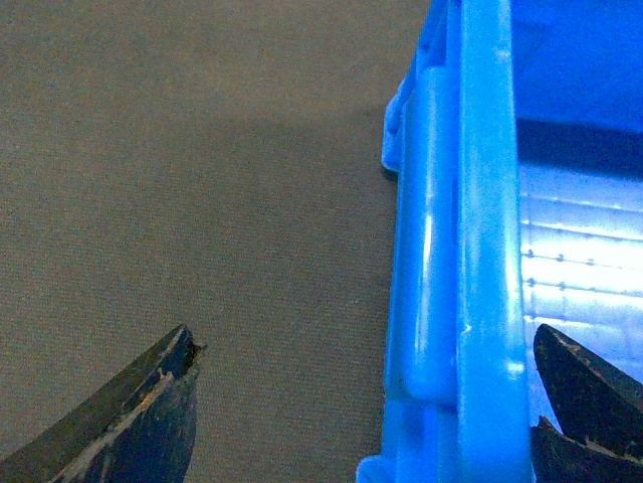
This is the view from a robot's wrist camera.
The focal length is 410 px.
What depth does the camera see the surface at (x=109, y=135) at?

28.8 centimeters

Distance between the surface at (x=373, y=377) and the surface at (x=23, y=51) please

35.2 centimeters

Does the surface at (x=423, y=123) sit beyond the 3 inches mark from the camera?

yes

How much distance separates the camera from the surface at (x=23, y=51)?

31.0 centimeters

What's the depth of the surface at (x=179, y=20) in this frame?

33.1 centimeters

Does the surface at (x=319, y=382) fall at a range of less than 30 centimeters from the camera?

yes

